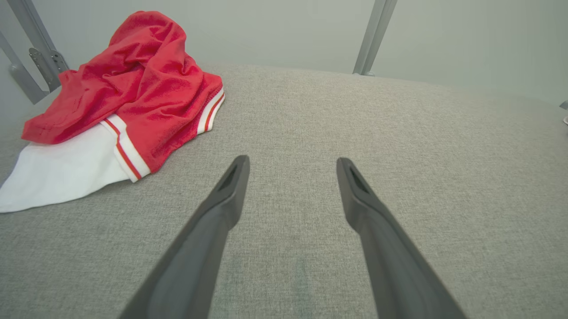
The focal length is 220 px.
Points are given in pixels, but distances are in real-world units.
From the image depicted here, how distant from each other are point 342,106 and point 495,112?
27.8 cm

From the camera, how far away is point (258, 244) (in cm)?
16.1

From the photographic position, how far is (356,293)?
14.8cm

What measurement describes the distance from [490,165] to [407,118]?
10.7 centimetres

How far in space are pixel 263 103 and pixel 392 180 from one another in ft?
0.582

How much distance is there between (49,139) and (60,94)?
0.123 metres

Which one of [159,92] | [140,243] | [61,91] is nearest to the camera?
[140,243]

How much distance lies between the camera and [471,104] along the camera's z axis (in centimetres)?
36.0

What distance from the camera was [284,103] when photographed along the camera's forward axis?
0.939 ft

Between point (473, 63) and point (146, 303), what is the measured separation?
0.990 metres

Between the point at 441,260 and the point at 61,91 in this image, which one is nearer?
the point at 441,260

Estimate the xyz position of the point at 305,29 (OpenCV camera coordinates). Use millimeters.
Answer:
(61, -348, 609)

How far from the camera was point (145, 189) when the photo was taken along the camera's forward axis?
181mm

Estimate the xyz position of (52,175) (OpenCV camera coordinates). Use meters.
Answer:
(-0.200, 0.020, 0.179)

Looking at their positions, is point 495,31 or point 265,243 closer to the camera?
point 265,243

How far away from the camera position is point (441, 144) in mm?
260

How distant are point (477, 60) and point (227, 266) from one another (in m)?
0.951

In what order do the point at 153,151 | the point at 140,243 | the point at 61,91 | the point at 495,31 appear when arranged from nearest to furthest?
the point at 140,243, the point at 153,151, the point at 61,91, the point at 495,31

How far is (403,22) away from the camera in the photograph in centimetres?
61.1

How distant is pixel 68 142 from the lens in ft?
0.684

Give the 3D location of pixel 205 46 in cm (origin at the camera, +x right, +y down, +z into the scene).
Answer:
(-22.9, -31.2, 63.4)

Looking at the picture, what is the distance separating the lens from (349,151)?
234mm

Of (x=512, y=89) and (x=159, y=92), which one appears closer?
(x=159, y=92)
